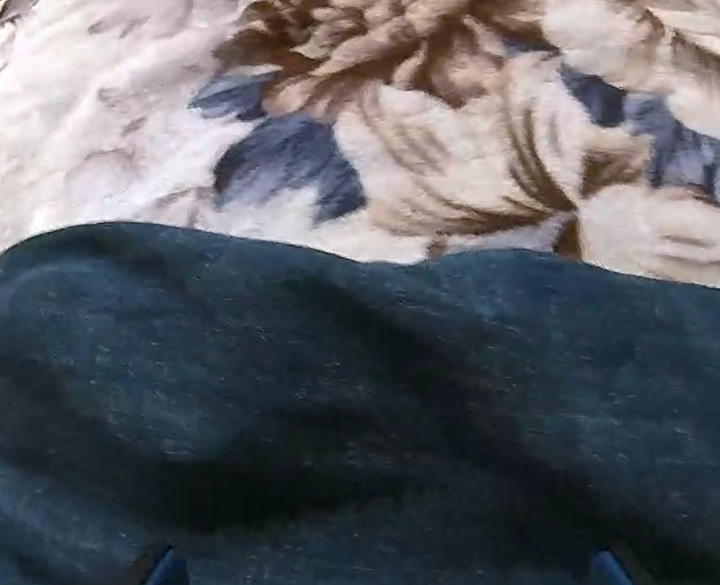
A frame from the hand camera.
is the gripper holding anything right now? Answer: it doesn't look like it, the two tips are far apart with nothing clearly held between them.
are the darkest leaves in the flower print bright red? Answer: no, those leaves are dark blue.
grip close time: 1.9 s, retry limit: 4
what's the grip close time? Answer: 1.9 s
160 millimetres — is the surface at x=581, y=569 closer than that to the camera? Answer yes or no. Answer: Yes
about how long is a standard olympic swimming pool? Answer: 50 metres
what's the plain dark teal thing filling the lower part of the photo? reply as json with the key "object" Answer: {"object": "cloth"}
